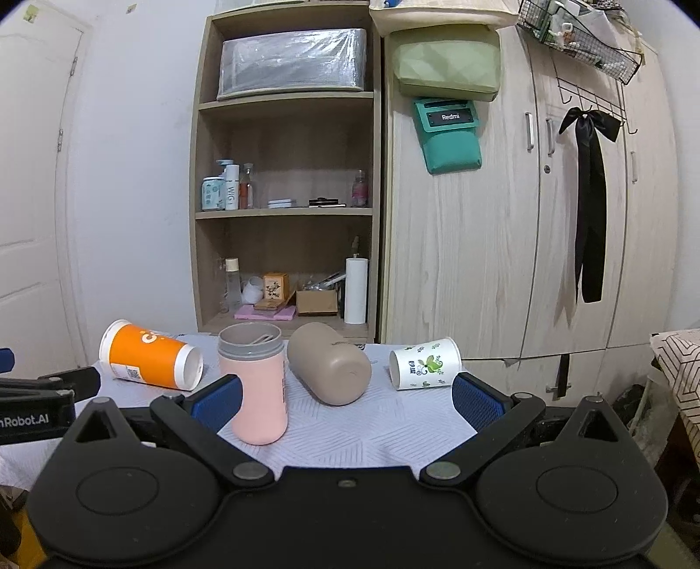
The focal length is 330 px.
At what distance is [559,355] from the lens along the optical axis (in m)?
0.809

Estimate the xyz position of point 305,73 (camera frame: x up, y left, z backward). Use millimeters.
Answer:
(568, 106, -657)

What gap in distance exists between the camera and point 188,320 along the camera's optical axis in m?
1.213

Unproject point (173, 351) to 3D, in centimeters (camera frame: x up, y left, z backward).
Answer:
(-6.2, 22.0, -36.6)

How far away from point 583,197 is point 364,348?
626 mm

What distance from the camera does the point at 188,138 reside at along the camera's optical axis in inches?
40.33

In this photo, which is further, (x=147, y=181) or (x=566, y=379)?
(x=147, y=181)

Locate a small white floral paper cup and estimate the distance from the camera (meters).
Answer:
(425,363), 0.396 meters

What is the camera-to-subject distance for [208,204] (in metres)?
0.777

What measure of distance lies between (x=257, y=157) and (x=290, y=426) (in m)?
0.930

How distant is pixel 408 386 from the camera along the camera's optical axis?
40.4 cm

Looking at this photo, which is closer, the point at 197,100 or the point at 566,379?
the point at 197,100

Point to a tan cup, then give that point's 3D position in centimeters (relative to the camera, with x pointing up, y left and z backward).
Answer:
[330, 363], at (-6.8, 1.9, -35.6)

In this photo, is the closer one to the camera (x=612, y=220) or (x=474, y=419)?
(x=474, y=419)

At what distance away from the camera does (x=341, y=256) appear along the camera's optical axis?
3.519 ft

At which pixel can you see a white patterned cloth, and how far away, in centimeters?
(372, 433), 32.5 centimeters

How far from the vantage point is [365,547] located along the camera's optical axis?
1.52 inches

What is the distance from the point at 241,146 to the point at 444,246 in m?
0.745

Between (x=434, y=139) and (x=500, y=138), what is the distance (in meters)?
0.184

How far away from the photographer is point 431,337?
786 mm

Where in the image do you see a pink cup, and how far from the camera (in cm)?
[256,385], 27.2 cm
